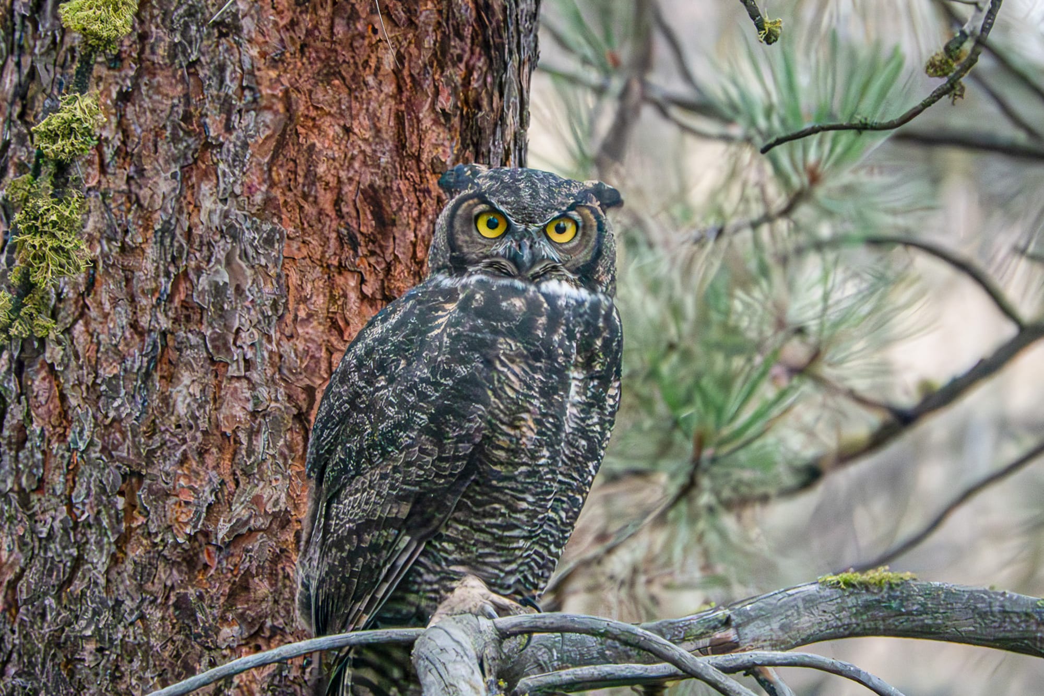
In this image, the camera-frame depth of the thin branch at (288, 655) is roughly ninety-four centimetres.
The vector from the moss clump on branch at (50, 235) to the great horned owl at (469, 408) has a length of forty-seven centimetres.
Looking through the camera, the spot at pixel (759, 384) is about one hundred seventy-seven centimetres away.
